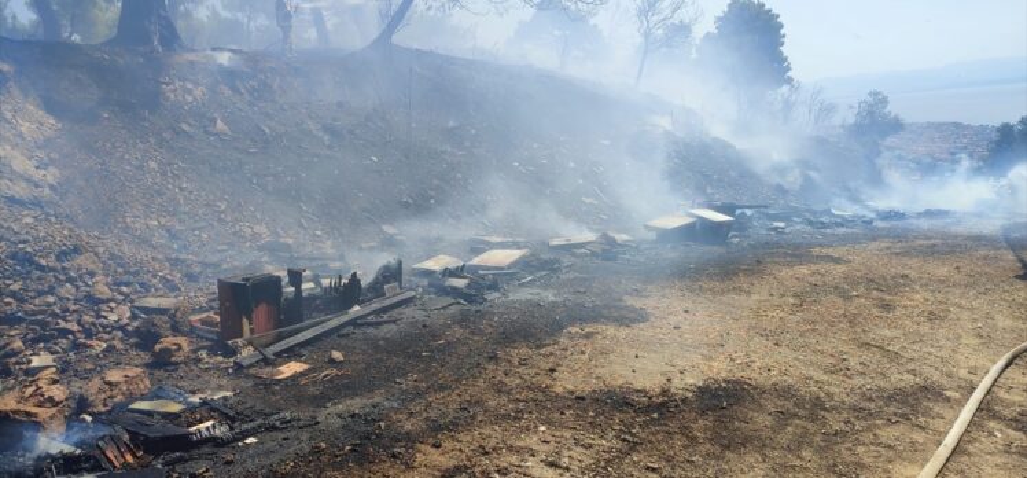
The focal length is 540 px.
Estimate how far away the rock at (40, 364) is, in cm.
586.7
